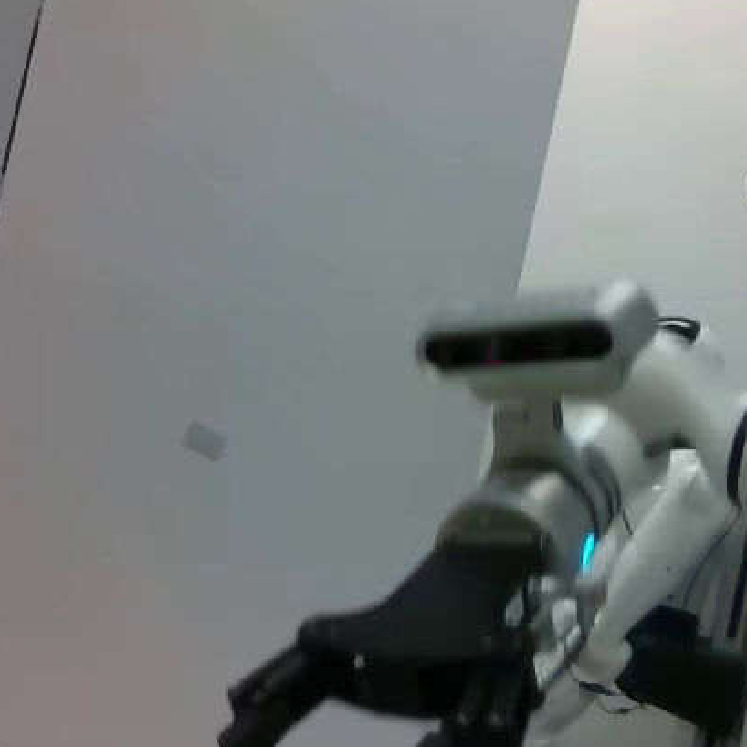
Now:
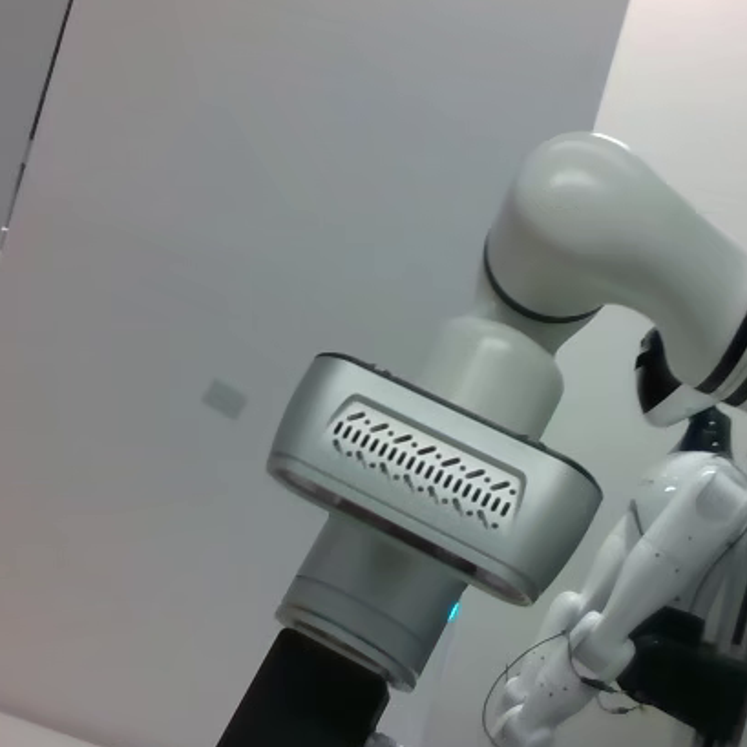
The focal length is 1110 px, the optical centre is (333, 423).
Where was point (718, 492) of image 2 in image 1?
[702, 488]
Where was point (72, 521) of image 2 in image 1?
[59, 572]
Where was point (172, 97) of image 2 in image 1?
[132, 148]
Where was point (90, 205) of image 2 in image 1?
[58, 259]
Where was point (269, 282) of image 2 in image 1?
[239, 323]
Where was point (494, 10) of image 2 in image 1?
[441, 43]
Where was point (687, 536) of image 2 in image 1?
[675, 534]
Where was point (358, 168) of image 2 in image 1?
[319, 207]
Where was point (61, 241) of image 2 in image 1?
[31, 296]
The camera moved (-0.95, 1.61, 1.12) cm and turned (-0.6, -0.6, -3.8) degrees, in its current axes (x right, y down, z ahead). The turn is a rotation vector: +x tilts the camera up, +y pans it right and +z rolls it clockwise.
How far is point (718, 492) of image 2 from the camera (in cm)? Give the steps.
Match in image 1: (702, 488)
Lens distortion: small
Corrected for the turn = (702, 488) rotated by (0.6, 0.6, 3.8) degrees = (710, 501)
Parallax in y = 501 - 492 = 9 px, too small to triangulate
Estimated depth: about 177.3 cm
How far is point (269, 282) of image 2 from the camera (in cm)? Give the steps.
Match in image 1: (239, 323)
Lens distortion: small
Corrected for the turn = (239, 323) rotated by (0.6, 0.6, 3.8) degrees = (258, 306)
Parallax in y = 306 - 282 = 24 px
Pixels from centre = 306 - 423 = -117 px
Depth = (focal length * move down - pixels from centre * move ahead) / parallax = (1110 * 1.61 - (-117) * 1.12) / 24 = (1787.1 - (-131.04)) / 24 = 1918.14 / 24 = 79.9 cm
